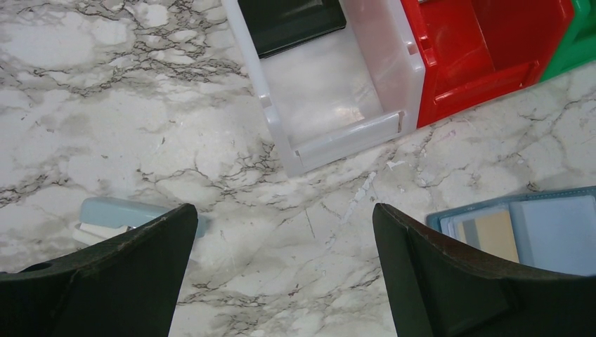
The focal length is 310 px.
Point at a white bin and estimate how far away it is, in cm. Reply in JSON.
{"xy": [338, 87], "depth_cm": 29.0}
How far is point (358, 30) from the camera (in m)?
0.278
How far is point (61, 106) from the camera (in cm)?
27.7
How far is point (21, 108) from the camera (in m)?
0.275
